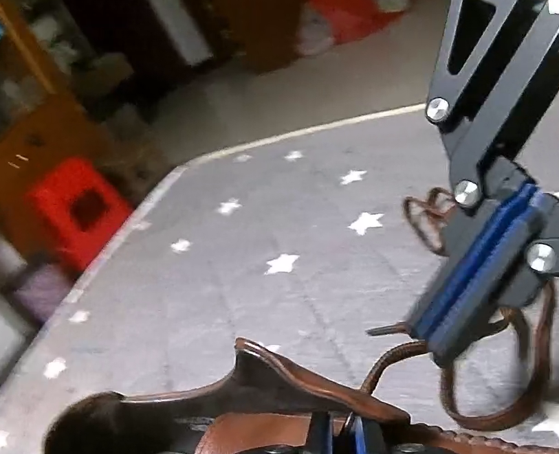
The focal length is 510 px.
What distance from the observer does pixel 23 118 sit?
2243 millimetres

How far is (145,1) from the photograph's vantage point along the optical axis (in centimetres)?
473.3

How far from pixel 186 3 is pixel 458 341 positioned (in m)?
4.97

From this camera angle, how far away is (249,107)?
11.011ft

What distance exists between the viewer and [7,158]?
2147mm

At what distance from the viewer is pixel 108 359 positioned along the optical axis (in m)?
0.40

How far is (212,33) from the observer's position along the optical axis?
15.011 feet

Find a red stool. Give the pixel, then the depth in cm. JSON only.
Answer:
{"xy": [80, 209], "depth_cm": 213.1}

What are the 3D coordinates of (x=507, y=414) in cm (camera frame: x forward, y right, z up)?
(19.7, 9.9, -8.0)

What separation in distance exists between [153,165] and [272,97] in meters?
1.11

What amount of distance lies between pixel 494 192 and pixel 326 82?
9.984ft

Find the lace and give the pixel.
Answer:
(386, 365)

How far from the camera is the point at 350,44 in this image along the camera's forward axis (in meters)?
3.54

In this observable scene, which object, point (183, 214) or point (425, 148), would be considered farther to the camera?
point (183, 214)

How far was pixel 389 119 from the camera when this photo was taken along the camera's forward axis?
500 millimetres

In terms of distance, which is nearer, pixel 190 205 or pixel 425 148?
pixel 425 148

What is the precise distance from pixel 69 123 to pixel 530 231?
260.4 centimetres

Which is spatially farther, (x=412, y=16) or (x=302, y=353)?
(x=412, y=16)

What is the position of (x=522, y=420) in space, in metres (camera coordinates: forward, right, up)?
(0.191, 0.104, -0.081)
